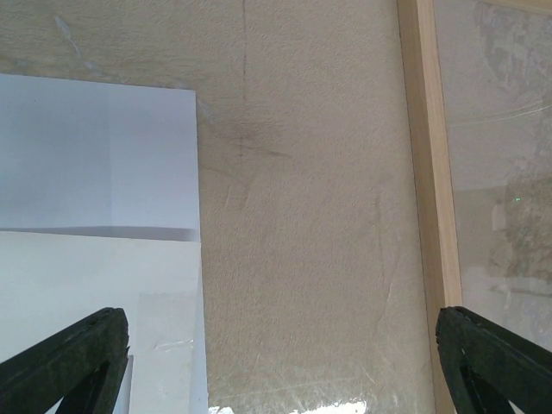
What move in the plane perpendicular to the gripper's axis makes the tool tip face the wood strip located at <417, 16> head-on? Give it in m.
=> Right: 0.086 m; up: 0.090 m.
Determine the axial distance between the fingertips and the wood strip located at <417, 16>. Give it in m.
=> About 0.172 m.
